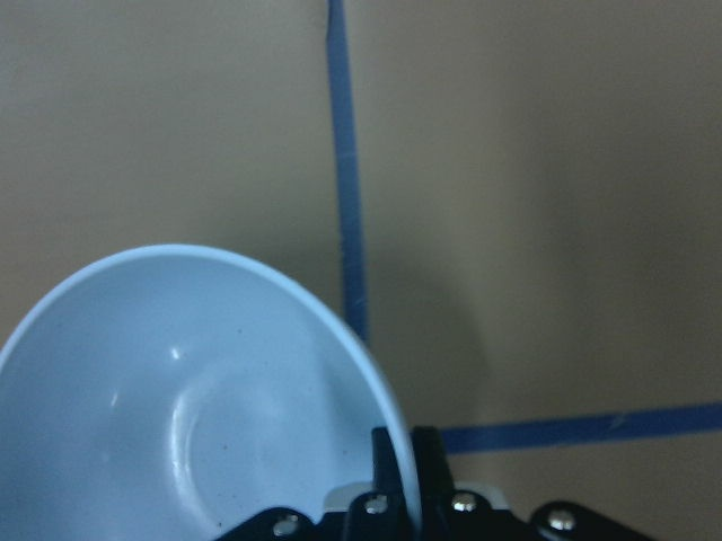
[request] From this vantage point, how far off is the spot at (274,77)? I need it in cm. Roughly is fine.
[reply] 24
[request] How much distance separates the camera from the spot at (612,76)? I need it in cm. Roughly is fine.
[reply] 23
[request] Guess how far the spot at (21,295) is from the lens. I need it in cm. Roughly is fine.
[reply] 24
